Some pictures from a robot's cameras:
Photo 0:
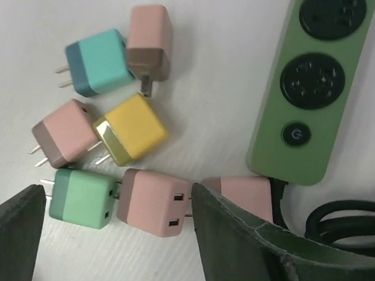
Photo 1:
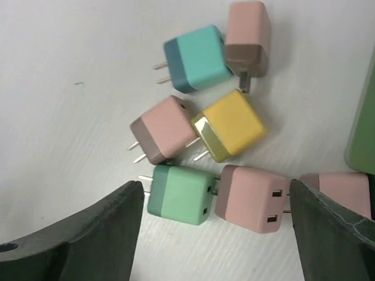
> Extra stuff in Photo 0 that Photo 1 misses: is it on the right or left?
right
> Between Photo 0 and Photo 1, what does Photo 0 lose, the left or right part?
left
